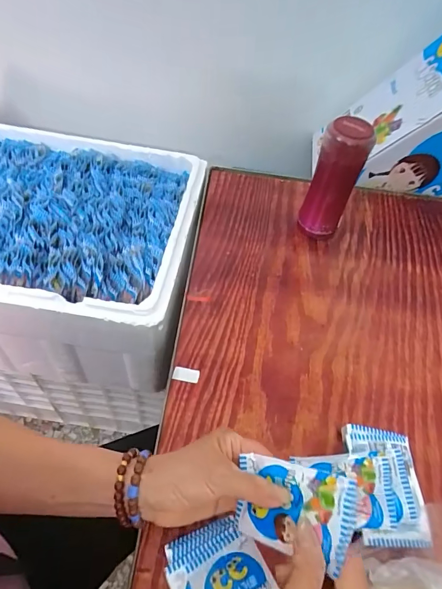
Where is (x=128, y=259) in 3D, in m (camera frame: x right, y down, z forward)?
(-0.142, -0.053, 0.575)

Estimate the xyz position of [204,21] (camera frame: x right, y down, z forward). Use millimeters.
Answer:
(-20, -331, 453)

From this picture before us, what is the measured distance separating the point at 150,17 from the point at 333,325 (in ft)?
1.55

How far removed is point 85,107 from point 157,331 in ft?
2.21

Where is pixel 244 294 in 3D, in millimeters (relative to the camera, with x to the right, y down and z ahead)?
(35, 0, 553)

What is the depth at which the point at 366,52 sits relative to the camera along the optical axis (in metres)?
0.65

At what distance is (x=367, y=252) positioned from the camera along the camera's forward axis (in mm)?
629

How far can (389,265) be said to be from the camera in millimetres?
618

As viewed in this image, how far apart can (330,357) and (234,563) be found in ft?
0.86

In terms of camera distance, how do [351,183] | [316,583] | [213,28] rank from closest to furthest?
1. [316,583]
2. [213,28]
3. [351,183]

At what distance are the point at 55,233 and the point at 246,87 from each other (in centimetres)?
45.1

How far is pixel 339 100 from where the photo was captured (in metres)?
0.79

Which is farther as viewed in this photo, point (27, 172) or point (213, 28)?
point (27, 172)

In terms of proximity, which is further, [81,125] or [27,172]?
[81,125]

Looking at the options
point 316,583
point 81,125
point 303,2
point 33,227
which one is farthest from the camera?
point 81,125

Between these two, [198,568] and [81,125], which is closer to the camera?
[198,568]

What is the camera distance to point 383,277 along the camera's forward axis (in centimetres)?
59.8

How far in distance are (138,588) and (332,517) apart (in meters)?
0.20

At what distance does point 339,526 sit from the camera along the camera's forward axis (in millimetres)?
264

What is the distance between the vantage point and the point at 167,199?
2.172 ft

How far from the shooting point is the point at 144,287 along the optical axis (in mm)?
555

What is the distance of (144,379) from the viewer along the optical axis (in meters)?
0.61

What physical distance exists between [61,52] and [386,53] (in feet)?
2.04
